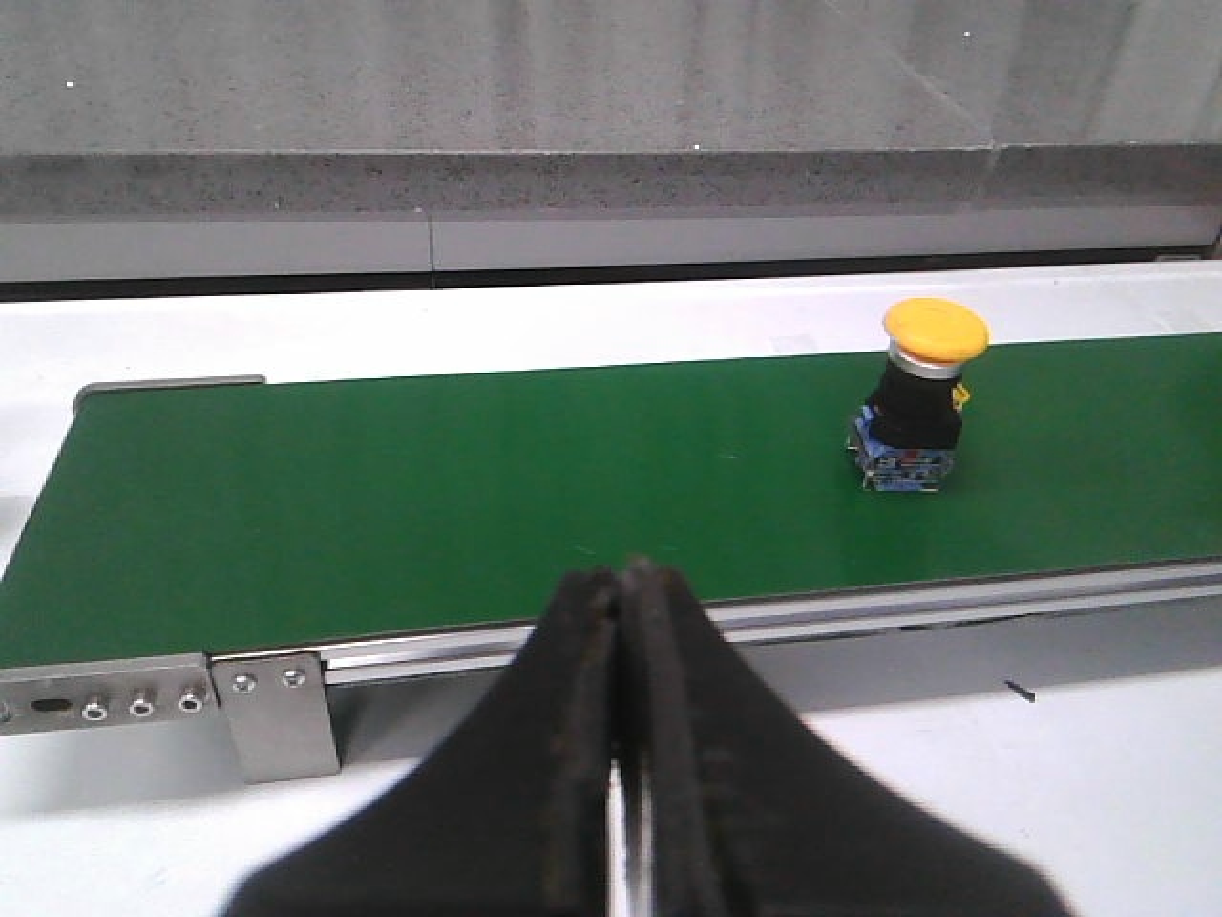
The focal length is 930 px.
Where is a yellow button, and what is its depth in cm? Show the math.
Position in the image: (936, 329)
Opposite edges: (886, 330), (988, 330)
Apparent size = 988 − 886 = 102 px
True size ≈ 3.7 cm
Depth = focal length × true size ÷ apparent size = 930 × 3.7 ÷ 102 = 33.7 cm
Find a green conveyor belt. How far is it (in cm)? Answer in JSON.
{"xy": [214, 520], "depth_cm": 35.2}
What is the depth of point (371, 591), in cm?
32.8
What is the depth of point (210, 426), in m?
0.394
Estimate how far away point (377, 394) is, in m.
0.417
